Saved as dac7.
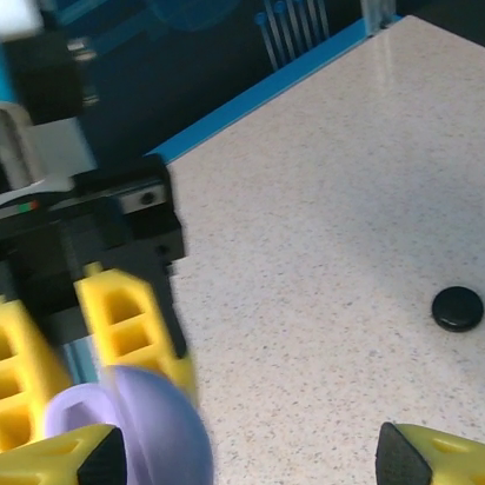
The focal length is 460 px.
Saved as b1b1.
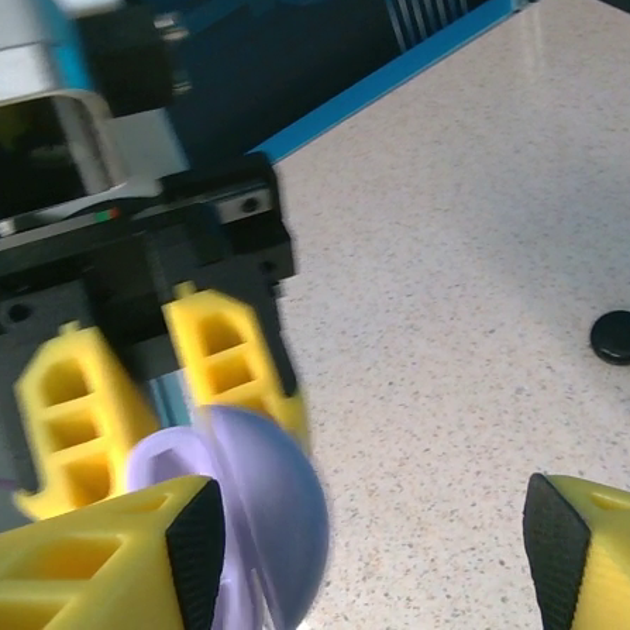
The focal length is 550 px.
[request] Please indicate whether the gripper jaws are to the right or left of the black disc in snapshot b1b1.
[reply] Left
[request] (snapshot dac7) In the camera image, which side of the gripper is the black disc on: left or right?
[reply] Right
